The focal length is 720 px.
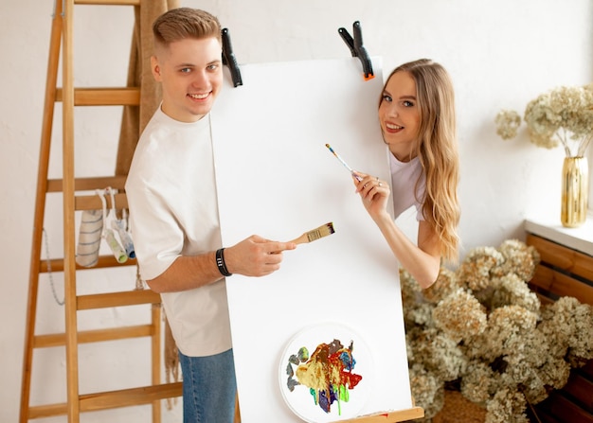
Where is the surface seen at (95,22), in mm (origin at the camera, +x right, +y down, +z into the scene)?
(-651, -612, 2324)

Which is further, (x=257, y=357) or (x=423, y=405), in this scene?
(x=423, y=405)

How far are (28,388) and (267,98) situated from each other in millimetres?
1278

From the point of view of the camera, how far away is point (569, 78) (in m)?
2.77

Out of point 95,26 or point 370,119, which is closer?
point 370,119

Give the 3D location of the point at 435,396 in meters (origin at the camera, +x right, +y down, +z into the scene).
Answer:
(0.49, 0.66, 2.54)

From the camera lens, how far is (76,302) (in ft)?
6.02

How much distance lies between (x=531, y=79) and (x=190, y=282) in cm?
172

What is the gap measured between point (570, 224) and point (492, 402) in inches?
28.5

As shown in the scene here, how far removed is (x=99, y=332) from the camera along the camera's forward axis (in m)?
2.41

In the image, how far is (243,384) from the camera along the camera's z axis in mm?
1624

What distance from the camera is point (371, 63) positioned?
5.66ft

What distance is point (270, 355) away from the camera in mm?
1646

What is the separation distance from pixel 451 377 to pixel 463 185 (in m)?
0.74

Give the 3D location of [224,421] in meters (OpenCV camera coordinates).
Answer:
(-0.18, 0.53, 1.80)

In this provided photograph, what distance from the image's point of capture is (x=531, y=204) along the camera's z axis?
2.85 metres

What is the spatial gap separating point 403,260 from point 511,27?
1.36 metres

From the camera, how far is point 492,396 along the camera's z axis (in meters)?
2.51

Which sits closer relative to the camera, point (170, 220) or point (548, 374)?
point (170, 220)

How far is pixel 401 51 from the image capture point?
260 cm

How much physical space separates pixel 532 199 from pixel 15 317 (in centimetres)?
198
